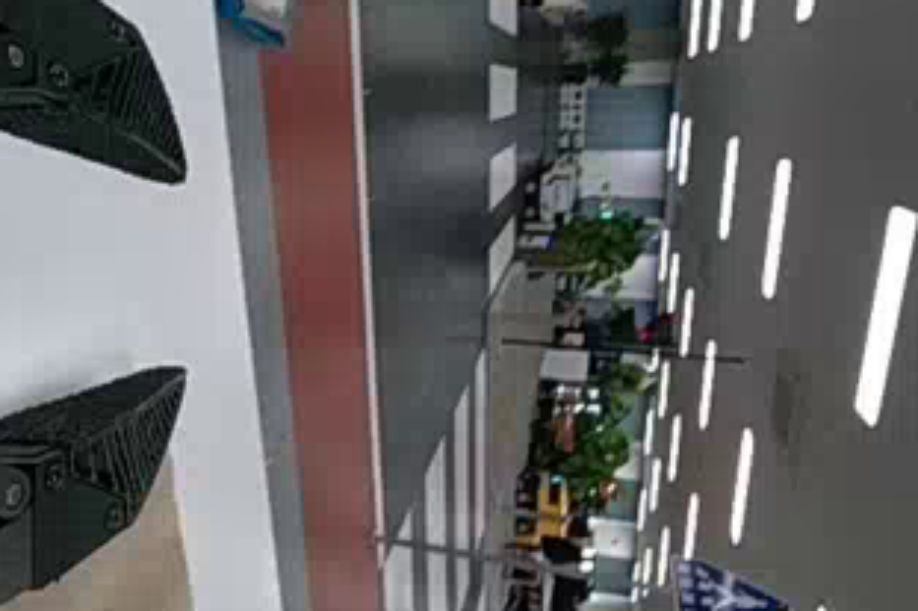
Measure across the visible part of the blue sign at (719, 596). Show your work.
True span: about 42.3 cm
Edge pixels: (680, 596), (774, 596)
Apparent span = 774 - 680 = 94 px
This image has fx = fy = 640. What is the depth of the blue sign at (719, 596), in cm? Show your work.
Distance from the camera = focal length * true span / apparent span = 640 * 42.3 / 94 = 288.0 cm
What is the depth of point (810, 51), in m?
5.231
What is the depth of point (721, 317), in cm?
799.2
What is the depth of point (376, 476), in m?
3.609
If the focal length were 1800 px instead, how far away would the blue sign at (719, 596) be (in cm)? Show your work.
Distance from the camera = focal length * true span / apparent span = 1800 * 42.3 / 94 = 810.0 cm
